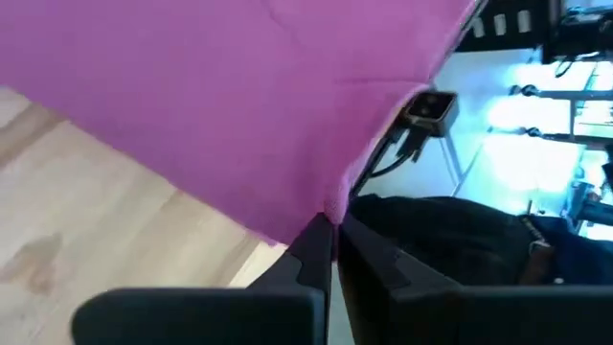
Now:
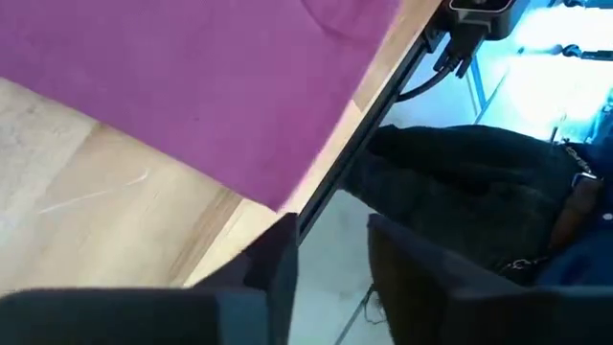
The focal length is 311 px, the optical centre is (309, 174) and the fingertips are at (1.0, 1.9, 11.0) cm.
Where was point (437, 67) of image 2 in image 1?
[398, 154]
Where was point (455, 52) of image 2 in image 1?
[411, 143]
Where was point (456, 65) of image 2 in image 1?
[412, 153]
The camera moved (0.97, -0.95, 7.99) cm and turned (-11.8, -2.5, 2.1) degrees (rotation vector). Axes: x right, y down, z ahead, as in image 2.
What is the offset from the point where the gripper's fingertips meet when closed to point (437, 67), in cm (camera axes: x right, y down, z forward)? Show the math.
Match in image 1: (398, 154)
Lens distortion: small
With the camera's turn undone = (398, 154) rotated by (11.8, 2.5, -2.1) degrees = (414, 83)
Disparity in x = 414 - 437 = -23 px
Pixels from centre = 414 - 309 = 105 px
Depth = (focal length × move right - pixels from centre × move ahead) / disparity = (311 × 0.97 - 105 × 7.99) / (-23) = (301.67 - 838.95) / (-23) = -537.28 / (-23) = 23.4 cm
Right of the camera = (x - centre x) × depth / focal length = (437 - 309) × 23.4 / 311 = 9.6 cm
Down from the camera = (y - centre y) × depth / focal length = (67 - 174) × 23.4 / 311 = -8.1 cm
From the fingertips = (right, down, depth) - fingertips = (9.6, -8.1, 23.4) - (1.0, 1.9, 11.0) = (8.6, -10.0, 12.4) cm
Would closing now pinch that exact spot? no
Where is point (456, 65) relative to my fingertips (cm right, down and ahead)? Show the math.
Match in image 1: (412, 153)
Lens distortion: small
With the camera's turn undone = (412, 153) rotated by (11.8, 2.5, -2.1) degrees = (429, 82)
Disparity in x = 429 - 456 = -27 px
Pixels from centre = 429 - 309 = 120 px
Depth = (focal length × move right - pixels from centre × move ahead) / disparity = (311 × 0.97 - 120 × 7.99) / (-27) = (301.67 - 958.8) / (-27) = -657.13 / (-27) = 24.3 cm
Right of the camera = (x - centre x) × depth / focal length = (456 - 309) × 24.3 / 311 = 11.5 cm
Down from the camera = (y - centre y) × depth / focal length = (65 - 174) × 24.3 / 311 = -8.5 cm
From the fingertips = (right, down, depth) - fingertips = (11.5, -8.5, 24.3) - (1.0, 1.9, 11.0) = (10.5, -10.4, 13.3) cm
Would closing now pinch that exact spot? no
